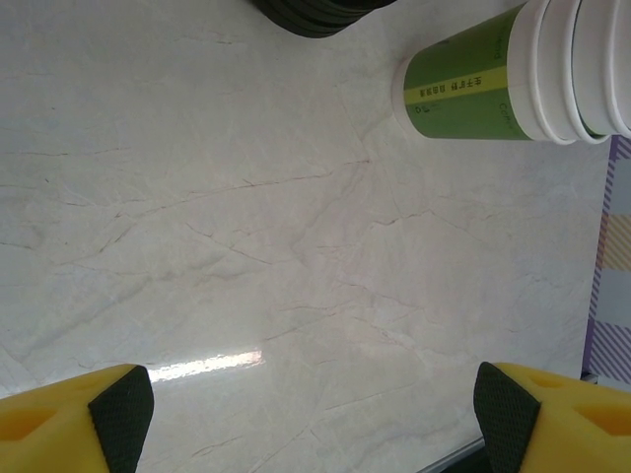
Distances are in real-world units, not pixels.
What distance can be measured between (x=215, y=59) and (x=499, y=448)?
8.39 inches

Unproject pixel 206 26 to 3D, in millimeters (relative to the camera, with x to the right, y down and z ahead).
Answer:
(-55, -114, 206)

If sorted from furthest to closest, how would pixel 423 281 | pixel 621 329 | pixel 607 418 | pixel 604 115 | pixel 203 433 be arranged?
pixel 621 329 → pixel 423 281 → pixel 203 433 → pixel 604 115 → pixel 607 418

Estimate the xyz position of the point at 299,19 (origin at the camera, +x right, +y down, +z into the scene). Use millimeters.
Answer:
(-6, -115, 202)

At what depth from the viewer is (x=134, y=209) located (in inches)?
7.70

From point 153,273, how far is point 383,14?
0.777ft

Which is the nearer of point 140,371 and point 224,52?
point 140,371

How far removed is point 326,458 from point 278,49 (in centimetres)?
29.0

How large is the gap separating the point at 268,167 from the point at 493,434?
0.187 meters

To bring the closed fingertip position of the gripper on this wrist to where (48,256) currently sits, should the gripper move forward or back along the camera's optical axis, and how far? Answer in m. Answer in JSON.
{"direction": "forward", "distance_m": 0.083}

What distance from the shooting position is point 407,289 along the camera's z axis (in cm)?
32.6

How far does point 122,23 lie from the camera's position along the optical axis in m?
0.183

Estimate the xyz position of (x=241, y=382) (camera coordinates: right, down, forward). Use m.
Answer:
(-0.043, 0.091, 0.242)

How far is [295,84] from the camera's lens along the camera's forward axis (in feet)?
0.792

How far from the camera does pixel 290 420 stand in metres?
0.269

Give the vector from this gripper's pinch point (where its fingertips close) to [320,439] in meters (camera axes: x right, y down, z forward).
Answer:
(0.007, 0.115, 0.194)

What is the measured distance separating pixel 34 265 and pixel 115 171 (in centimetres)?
5.6

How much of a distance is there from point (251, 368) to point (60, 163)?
15.7 cm

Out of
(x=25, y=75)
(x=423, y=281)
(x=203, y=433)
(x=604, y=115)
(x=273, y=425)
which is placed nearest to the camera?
(x=25, y=75)

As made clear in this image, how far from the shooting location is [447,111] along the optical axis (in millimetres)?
260

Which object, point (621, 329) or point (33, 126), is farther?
point (621, 329)

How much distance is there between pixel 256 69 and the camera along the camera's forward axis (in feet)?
0.740

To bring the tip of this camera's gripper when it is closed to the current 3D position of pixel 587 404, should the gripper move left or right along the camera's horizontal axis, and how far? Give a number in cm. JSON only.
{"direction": "right", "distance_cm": 4.9}

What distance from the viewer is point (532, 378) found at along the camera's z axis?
78 millimetres

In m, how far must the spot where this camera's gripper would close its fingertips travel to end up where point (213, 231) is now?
0.145

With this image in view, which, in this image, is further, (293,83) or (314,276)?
(314,276)

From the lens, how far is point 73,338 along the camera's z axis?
185mm
